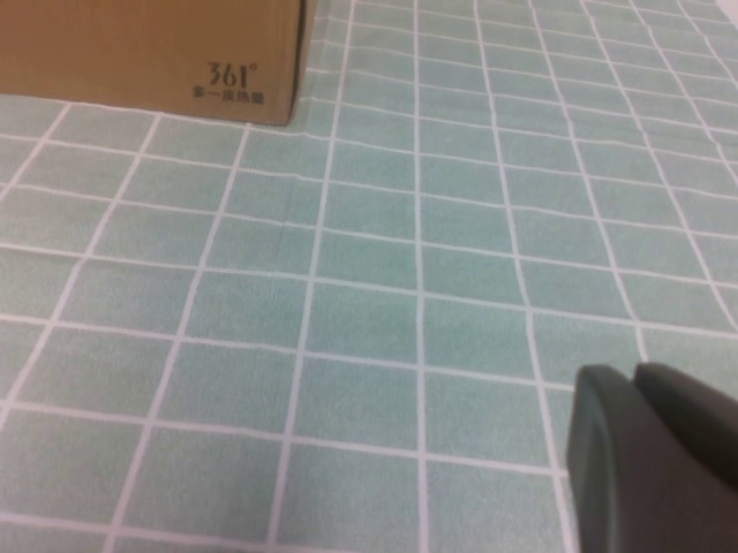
deeper of the point at [300, 439] and the point at [709, 437]	the point at [300, 439]
distance from camera to the point at [657, 392]	0.103 m
the point at [675, 389] distance from lens	0.104 m
the point at [135, 210] range from camera	0.323 m
distance to the point at [416, 101] minus distance to the point at [339, 509]	0.199 m
spatial distance the point at [709, 437] to the point at [416, 101]	0.362 m
real distance the point at [339, 509] to the point at [135, 210]	0.173 m
